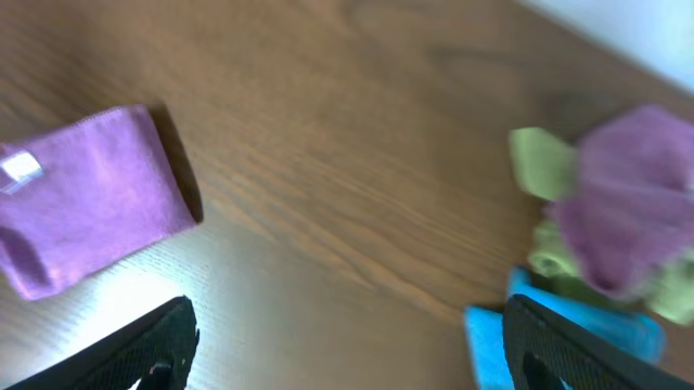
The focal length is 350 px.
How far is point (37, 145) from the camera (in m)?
0.276
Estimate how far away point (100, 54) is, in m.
0.330
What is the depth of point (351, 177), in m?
0.350
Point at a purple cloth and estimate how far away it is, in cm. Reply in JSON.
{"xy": [100, 207], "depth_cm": 29.3}
